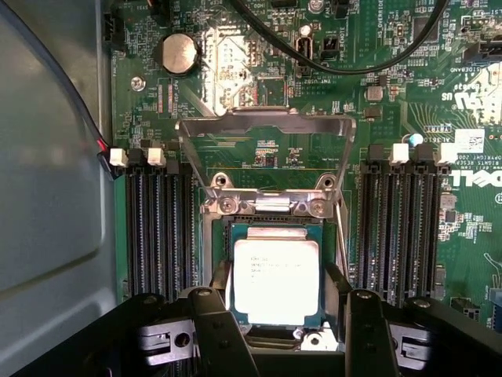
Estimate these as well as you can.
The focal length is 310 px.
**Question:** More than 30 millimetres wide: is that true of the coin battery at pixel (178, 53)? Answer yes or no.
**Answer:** no

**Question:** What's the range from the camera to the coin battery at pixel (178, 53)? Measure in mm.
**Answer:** The camera is 160 millimetres from the coin battery at pixel (178, 53).

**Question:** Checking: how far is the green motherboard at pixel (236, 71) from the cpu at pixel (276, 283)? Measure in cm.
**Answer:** Estimated: 11.0 centimetres.

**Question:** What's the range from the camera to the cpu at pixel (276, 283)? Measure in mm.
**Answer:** The cpu at pixel (276, 283) sits about 150 millimetres away.

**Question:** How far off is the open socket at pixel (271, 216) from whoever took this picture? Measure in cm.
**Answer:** It's 16.0 centimetres away.

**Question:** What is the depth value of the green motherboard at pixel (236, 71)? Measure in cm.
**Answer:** Its depth is about 16.2 centimetres.

